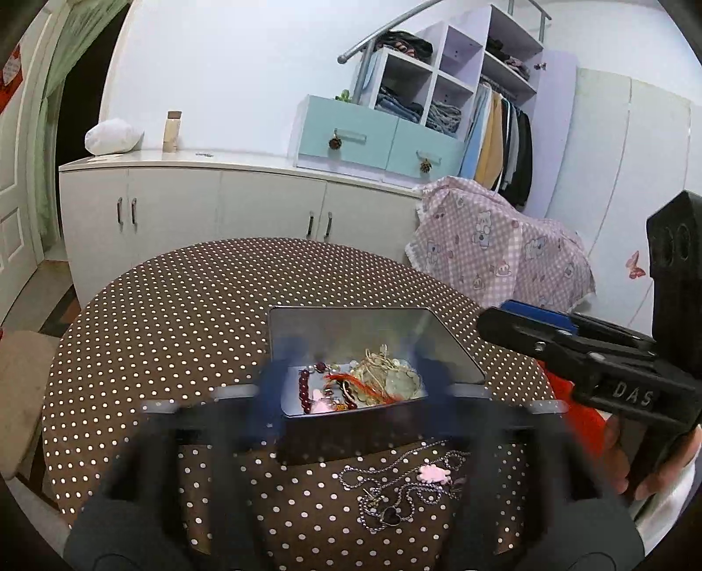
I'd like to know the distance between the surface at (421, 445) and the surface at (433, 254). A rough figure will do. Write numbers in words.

ninety-nine centimetres

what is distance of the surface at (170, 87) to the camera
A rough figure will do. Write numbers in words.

eighty-seven centimetres

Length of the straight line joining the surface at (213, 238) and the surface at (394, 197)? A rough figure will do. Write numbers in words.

seventy centimetres

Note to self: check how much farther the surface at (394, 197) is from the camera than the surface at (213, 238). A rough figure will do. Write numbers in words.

fifteen centimetres

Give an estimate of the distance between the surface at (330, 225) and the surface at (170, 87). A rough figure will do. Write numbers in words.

one hundred ten centimetres

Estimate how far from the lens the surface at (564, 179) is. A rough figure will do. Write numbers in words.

one hundred seven centimetres

